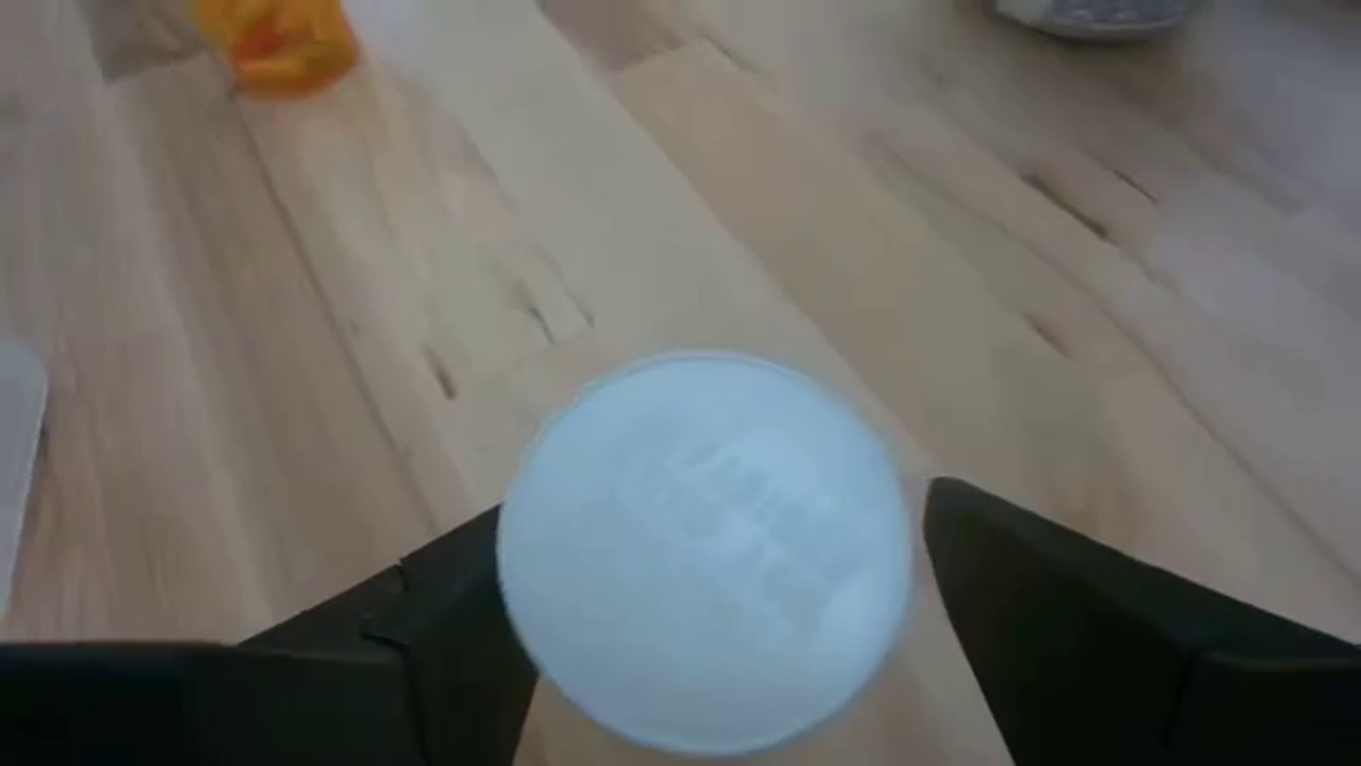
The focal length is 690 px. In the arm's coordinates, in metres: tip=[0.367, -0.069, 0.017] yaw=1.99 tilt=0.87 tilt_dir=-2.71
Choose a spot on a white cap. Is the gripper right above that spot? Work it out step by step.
White cap: at (709, 547)
Where the gripper would land: (752, 507)
Error right in the picture: about -0.008 m
Error up in the picture: about -0.016 m
Picture right, in the arm's axes = (cos(yaw), sin(yaw)) = (cos(1.99), sin(1.99)) = (-0.407, 0.913)
Picture up, in the arm's axes = (-sin(yaw), cos(yaw)) = (-0.913, -0.407)
Move = error right * picture right + error up * picture up = -0.008 * (-0.407, 0.913) + (-0.016) * (-0.913, -0.407) = (0.018, -0.001) m
New position = tip + move = (0.367, -0.069) + (0.018, -0.001) = (0.385, -0.070) m
Length of the move = sqrt(0.018^2 + (-0.001)^2) = 0.018 m
Lined up (within 0.02 m)? 0.018 < 0.02, so yes
